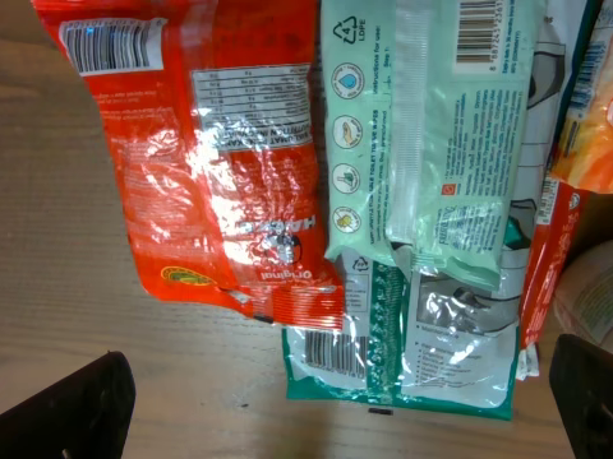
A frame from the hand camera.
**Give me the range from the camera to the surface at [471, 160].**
Roughly 0.158m from the viewpoint.

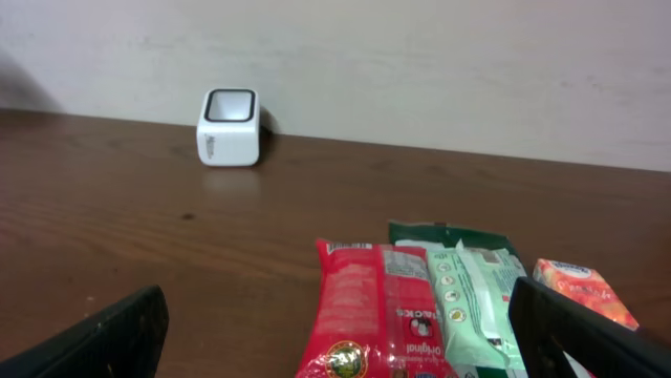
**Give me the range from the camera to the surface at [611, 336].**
Roughly 0.063m from the viewpoint.

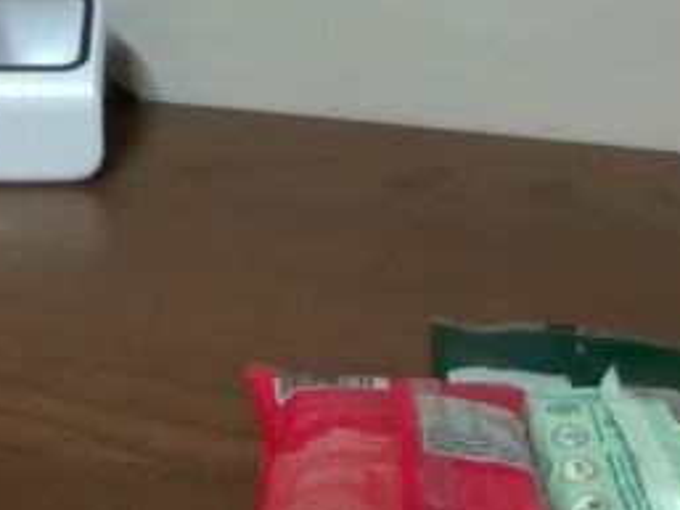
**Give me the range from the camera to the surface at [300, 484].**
Roughly 0.281m from the viewpoint.

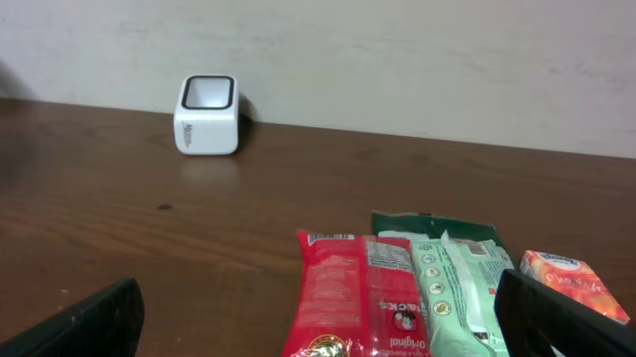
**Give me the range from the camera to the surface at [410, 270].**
Roughly 0.288m from the viewpoint.

